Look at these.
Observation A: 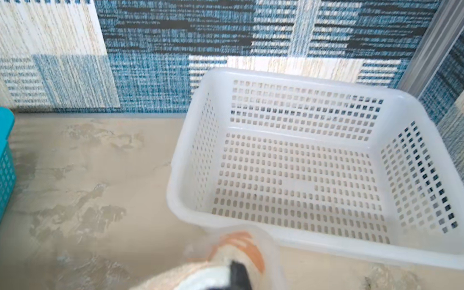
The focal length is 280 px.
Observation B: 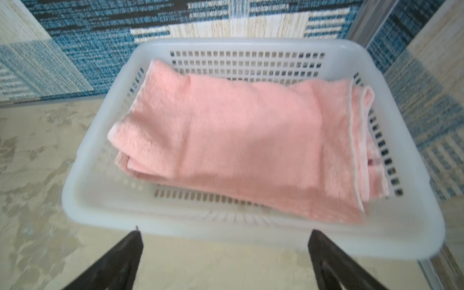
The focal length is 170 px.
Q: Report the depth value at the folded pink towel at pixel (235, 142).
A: ~0.263 metres.
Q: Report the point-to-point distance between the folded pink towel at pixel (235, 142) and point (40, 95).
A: ~0.480 metres.
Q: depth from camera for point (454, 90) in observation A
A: ~0.471 metres.
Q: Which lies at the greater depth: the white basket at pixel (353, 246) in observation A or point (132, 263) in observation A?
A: Point (132, 263) in observation A.
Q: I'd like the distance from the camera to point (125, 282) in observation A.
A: ~0.367 metres.
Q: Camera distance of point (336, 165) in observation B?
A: ~0.214 metres.
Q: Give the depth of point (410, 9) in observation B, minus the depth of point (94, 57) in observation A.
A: -0.227 metres.
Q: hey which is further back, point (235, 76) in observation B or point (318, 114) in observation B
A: Point (235, 76) in observation B.
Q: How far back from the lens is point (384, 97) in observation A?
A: ~0.462 metres.
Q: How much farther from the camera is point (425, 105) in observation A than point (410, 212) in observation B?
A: 0.377 metres.
